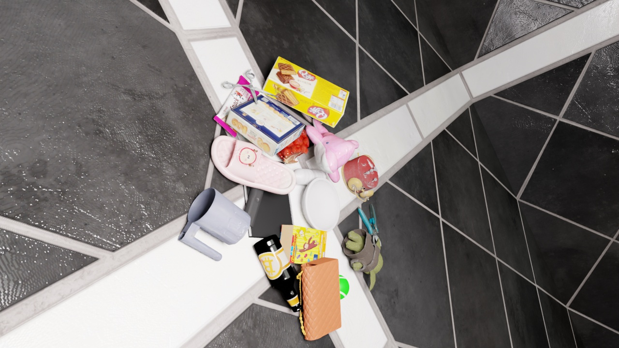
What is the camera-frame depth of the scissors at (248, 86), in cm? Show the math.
Edge pixels: (222, 84), (277, 97)
Actual size across the view ≈ 14.5 cm
Size in the image = √((277 - 222)² + (97 - 84)²) = 57 px
Focal length ≈ 440 px
Depth = focal length · actual size / size in the image = 440 · 14.5 / 57 = 111.9 cm
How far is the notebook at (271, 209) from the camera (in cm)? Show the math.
Edge pixels: (257, 188), (257, 237)
Actual size across the view ≈ 12.2 cm
Size in the image = 237 - 188 = 49 px
Depth = focal length · actual size / size in the image = 440 · 12.2 / 49 = 109.6 cm
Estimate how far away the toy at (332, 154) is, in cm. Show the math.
Edge pixels: (305, 127), (352, 154)
Actual size across the view ≈ 15.3 cm
Size in the image = √((352 - 305)² + (154 - 127)²) = 54 px
Depth = focal length · actual size / size in the image = 440 · 15.3 / 54 = 124.7 cm
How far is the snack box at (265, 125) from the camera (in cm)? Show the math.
Edge pixels: (238, 105), (290, 143)
Actual size across the view ≈ 15.7 cm
Size in the image = √((290 - 238)² + (143 - 105)²) = 64 px
Depth = focal length · actual size / size in the image = 440 · 15.7 / 64 = 107.9 cm
